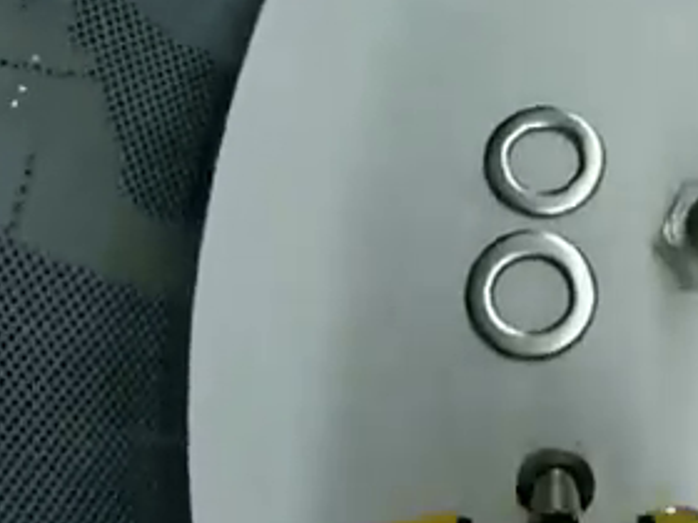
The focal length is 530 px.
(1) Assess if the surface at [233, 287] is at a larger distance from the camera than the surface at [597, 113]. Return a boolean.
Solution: True
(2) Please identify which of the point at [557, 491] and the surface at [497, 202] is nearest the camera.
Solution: point at [557, 491]
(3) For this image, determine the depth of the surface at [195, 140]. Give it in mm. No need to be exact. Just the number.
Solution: 234
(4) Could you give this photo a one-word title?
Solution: Washers
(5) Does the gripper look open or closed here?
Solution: It looks open, with a gap between the two yellow tips at the bottom edge.
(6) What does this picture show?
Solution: Two shiny metal rings lie on a pale surface with a curved edge, with part of a metal nut at the right, a dark round piece with a metal shaft near the bottom, and a dark patterned area on the left.
